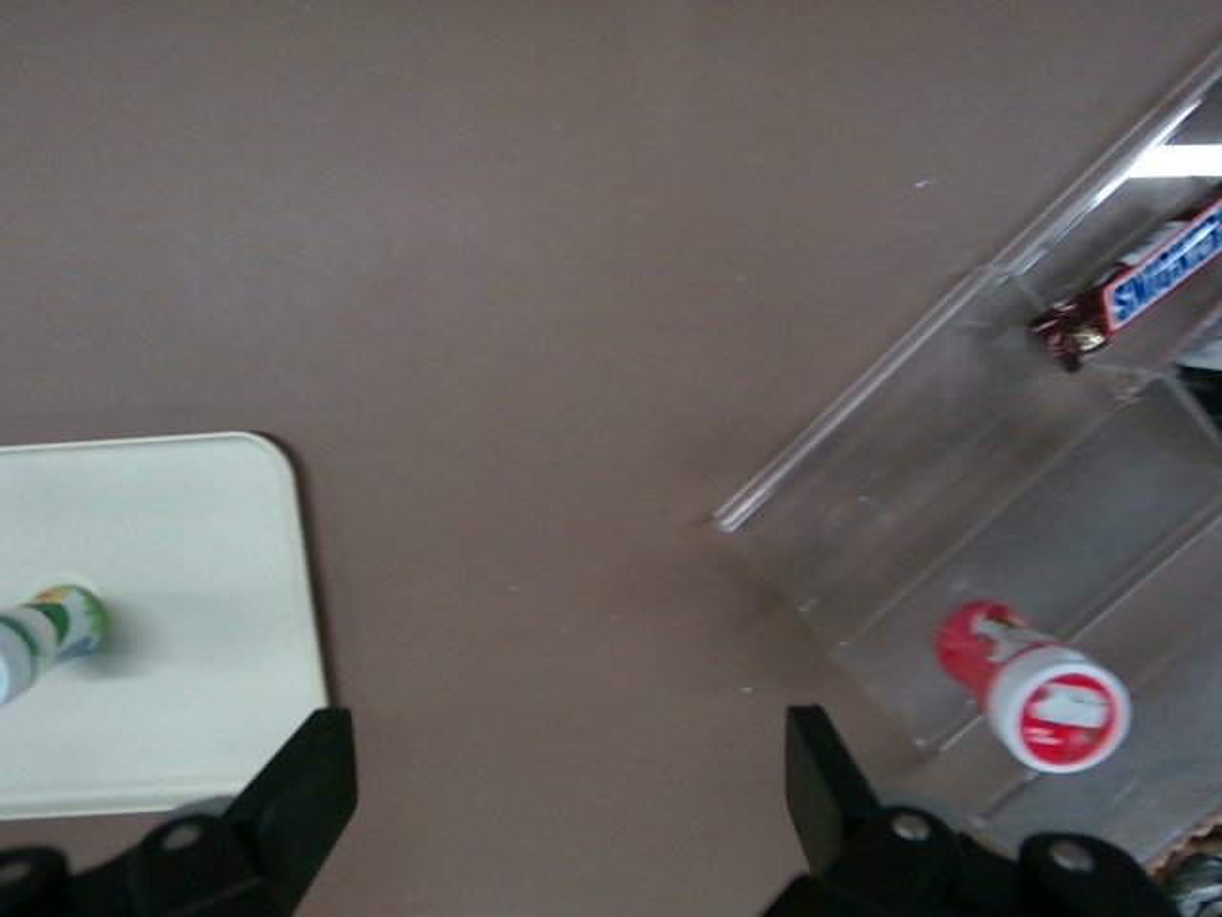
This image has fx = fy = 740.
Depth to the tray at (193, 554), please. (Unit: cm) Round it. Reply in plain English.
Relative to the camera, the tray at (193, 554) sits at a depth of 49 cm.
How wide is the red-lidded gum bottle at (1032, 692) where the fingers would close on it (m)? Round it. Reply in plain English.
The real-world width of the red-lidded gum bottle at (1032, 692) is close to 0.05 m.
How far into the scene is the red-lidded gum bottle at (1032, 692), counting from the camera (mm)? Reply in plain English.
In this image, the depth of the red-lidded gum bottle at (1032, 692) is roughly 323 mm.
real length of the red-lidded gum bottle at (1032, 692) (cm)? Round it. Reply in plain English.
The true length of the red-lidded gum bottle at (1032, 692), not its pixel size, is 11 cm.
